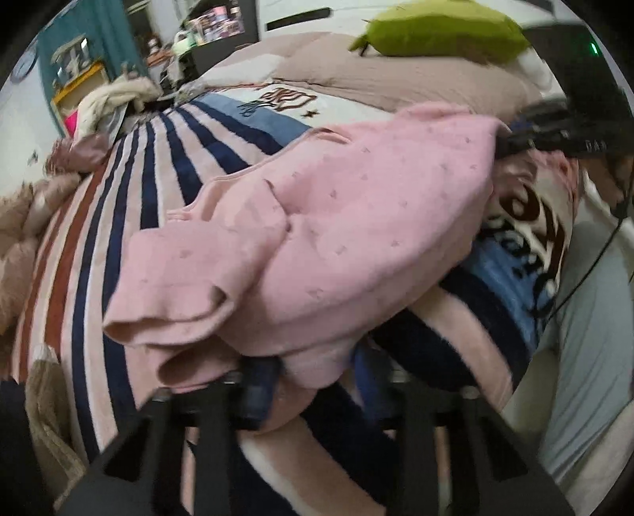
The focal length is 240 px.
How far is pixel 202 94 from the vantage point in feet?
2.62

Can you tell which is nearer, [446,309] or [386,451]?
[386,451]

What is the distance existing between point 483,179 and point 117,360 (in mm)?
308

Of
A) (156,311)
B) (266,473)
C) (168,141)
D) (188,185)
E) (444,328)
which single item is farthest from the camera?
(168,141)

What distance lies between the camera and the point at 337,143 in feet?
0.90

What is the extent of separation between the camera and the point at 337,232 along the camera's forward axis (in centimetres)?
10.9

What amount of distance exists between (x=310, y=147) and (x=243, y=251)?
0.770 feet

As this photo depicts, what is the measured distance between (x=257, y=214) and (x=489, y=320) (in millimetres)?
173

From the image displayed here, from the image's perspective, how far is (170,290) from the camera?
8.3 centimetres

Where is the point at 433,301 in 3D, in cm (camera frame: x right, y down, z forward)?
(8.0, 2.2, 15.0)

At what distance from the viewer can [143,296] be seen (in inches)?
3.16

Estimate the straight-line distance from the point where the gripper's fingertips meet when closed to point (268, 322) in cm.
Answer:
4.2

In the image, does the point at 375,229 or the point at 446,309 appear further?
the point at 446,309

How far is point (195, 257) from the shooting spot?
9.1cm

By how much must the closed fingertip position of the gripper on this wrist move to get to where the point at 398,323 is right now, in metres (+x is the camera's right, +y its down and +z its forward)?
(0.053, 0.000, 0.015)

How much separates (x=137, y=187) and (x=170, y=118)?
1.849 ft

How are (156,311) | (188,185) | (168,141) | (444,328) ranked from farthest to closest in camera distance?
(168,141) → (188,185) → (444,328) → (156,311)

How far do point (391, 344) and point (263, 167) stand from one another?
0.810 feet

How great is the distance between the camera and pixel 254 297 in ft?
0.31

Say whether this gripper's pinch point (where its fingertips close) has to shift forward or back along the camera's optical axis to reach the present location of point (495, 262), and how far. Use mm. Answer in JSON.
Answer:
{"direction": "forward", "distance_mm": 30}

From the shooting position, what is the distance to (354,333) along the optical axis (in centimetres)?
10.6

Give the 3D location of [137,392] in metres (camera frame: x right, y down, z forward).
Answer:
(-0.142, 0.098, 0.136)

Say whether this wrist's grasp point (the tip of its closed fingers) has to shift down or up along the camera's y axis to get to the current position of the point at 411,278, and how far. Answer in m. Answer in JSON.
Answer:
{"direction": "up", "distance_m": 0.030}

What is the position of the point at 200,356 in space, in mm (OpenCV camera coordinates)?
(-54, 41, 100)

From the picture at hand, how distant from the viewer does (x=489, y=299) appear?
14.5 centimetres

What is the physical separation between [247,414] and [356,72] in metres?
0.54

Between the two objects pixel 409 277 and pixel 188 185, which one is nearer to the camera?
pixel 409 277
